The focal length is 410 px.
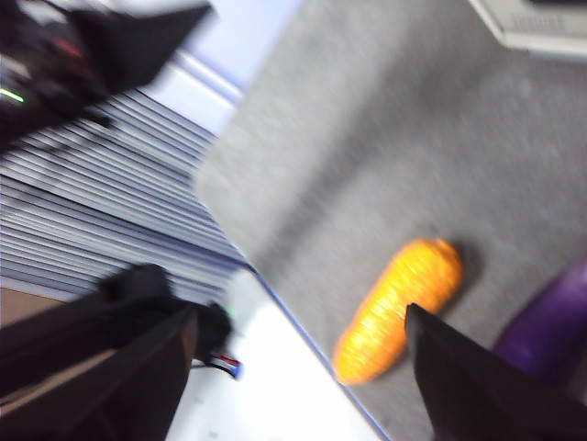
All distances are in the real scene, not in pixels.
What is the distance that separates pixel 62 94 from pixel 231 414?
1.165 feet

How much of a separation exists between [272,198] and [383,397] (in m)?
0.29

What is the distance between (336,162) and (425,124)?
0.369 ft

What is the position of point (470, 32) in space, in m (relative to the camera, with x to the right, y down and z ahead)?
(0.163, -0.179, 0.399)

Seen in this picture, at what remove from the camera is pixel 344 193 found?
1.464 feet

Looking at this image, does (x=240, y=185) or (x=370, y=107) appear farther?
(x=240, y=185)

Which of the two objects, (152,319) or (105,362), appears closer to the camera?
(105,362)

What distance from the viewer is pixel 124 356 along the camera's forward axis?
0.09 metres

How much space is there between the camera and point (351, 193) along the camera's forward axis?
438 millimetres

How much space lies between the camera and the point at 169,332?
10.2cm

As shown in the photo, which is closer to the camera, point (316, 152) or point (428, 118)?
point (428, 118)

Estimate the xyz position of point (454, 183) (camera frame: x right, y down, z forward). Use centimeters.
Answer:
(13.0, -3.0, 35.0)

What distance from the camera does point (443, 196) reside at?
35.3 centimetres

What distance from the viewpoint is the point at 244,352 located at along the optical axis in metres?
0.47

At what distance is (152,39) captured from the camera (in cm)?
26.5

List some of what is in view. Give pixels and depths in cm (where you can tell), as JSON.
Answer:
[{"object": "eggplant", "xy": [551, 322], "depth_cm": 24.7}, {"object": "corn cob", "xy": [399, 309]}]

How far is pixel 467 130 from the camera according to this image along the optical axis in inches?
14.21

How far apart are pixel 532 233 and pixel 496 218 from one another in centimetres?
2.9
